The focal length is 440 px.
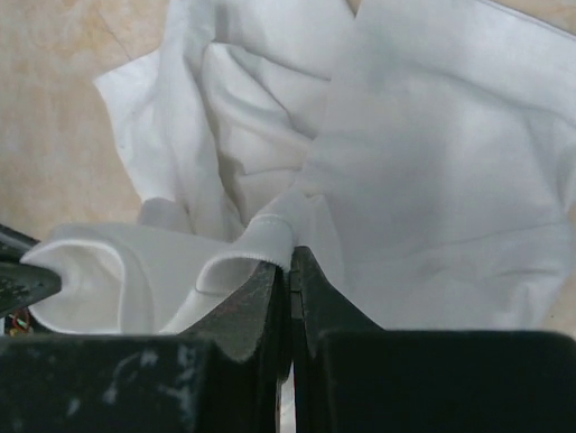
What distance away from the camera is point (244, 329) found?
0.081 metres

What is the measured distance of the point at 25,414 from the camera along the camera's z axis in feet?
0.114

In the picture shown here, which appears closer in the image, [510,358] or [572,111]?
[510,358]

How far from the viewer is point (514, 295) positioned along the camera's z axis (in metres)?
0.230

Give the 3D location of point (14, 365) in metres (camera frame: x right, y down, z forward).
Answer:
(-0.022, 0.012, 0.036)

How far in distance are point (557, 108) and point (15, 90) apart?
48.6cm

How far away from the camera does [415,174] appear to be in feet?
0.838

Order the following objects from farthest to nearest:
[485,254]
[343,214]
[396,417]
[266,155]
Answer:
[266,155] → [343,214] → [485,254] → [396,417]

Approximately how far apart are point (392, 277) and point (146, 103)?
231mm

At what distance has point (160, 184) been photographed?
344 millimetres

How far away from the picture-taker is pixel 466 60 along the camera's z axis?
0.796 ft

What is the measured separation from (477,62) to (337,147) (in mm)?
92

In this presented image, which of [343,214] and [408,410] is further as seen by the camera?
[343,214]

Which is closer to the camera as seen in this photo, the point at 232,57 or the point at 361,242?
the point at 361,242

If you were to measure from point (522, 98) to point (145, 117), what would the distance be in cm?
26.5

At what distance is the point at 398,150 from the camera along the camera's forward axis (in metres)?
0.250

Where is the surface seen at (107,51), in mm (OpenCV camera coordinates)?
(-158, -144, 381)

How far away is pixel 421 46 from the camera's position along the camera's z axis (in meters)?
0.253

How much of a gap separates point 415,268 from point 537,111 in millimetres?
108

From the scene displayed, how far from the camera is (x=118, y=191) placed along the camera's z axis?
15.56 inches

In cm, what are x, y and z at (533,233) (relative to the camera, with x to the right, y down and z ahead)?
(13.1, 0.9, 22.8)

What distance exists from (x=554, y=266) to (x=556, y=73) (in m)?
0.101

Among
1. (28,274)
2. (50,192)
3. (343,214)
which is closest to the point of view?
(28,274)
